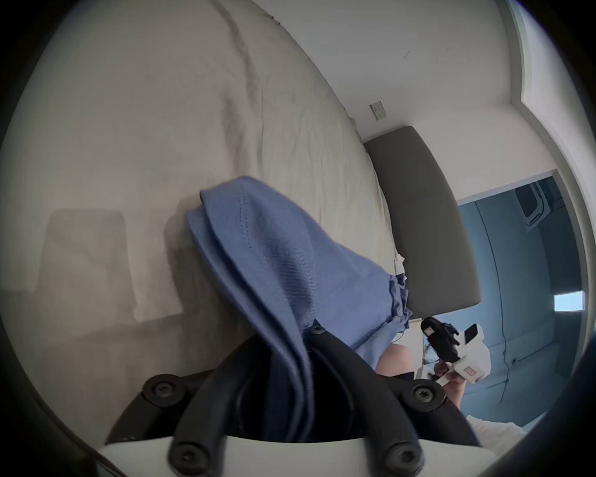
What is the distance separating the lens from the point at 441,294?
78.9cm

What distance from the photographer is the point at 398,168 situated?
3.861ft

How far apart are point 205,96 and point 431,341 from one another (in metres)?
0.512

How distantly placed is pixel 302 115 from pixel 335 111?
0.497 m

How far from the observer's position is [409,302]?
0.896 metres

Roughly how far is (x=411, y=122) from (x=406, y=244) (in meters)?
1.138

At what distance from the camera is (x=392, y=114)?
115.7 centimetres

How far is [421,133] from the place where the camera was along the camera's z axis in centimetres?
116.6

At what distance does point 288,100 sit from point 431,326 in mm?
502

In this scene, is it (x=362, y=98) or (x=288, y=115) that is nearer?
(x=288, y=115)

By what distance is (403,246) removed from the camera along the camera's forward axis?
3.353 ft

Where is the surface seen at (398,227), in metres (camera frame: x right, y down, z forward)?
(0.668, -0.075, 1.075)

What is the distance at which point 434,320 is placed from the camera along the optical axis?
0.285 m

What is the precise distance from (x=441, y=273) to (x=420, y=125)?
4.306 feet

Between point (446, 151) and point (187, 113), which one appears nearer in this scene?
point (187, 113)

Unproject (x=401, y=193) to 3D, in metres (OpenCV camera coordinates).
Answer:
(0.735, -0.316, 1.118)

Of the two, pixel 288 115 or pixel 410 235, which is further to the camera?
pixel 410 235

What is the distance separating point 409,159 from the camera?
44.62 inches

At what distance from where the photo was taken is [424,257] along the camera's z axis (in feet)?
3.005

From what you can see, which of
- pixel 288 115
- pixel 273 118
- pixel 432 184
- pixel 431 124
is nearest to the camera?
pixel 273 118

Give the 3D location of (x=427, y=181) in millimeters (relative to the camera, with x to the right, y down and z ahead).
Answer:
(902, -401, 1011)

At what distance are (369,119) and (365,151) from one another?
394 millimetres

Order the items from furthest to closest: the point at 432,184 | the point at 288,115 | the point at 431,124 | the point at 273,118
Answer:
the point at 431,124 → the point at 432,184 → the point at 288,115 → the point at 273,118
